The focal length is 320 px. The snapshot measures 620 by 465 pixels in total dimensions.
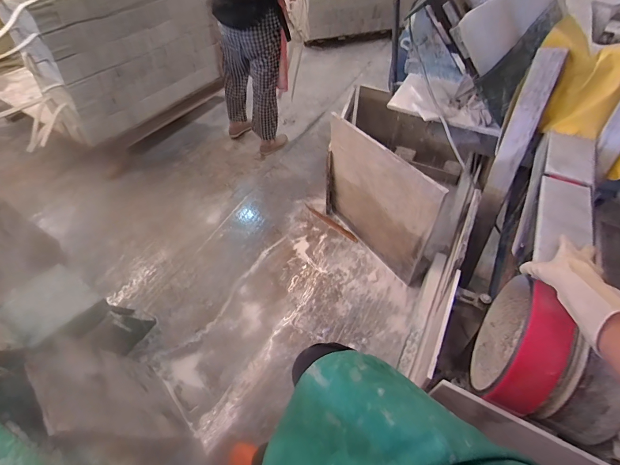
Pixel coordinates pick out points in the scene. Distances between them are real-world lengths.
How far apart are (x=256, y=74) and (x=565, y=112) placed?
4.285 feet

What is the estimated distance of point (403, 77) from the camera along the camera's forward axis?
1253 millimetres

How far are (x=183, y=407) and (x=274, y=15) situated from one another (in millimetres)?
1577

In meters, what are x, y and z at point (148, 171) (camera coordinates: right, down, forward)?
(-0.939, -0.352, 1.877)

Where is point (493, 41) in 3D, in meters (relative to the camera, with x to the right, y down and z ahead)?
(0.466, -0.485, 0.822)

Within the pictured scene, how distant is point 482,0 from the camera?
2.670 feet

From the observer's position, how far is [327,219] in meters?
1.681

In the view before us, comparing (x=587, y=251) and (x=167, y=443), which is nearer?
(x=587, y=251)

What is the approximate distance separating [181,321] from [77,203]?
3.053ft

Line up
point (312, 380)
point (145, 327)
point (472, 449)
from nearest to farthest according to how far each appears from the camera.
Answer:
point (472, 449) → point (312, 380) → point (145, 327)

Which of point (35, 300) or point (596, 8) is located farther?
point (596, 8)

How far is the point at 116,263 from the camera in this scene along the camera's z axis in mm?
1497

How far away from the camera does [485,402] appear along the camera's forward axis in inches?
24.35

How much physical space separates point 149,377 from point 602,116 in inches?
59.91

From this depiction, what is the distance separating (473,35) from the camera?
0.817 meters

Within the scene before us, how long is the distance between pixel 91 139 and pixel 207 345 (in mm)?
1205

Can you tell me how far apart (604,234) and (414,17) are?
45.65 inches

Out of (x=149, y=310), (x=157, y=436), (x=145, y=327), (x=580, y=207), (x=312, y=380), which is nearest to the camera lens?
(x=312, y=380)

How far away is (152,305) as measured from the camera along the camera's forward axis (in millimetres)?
1408

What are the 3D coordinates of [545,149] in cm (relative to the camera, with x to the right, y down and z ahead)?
(58.6, -20.7, 80.5)

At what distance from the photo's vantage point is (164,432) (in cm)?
98.2

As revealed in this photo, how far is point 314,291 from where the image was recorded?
1.436 m

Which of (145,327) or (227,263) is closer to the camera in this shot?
(145,327)
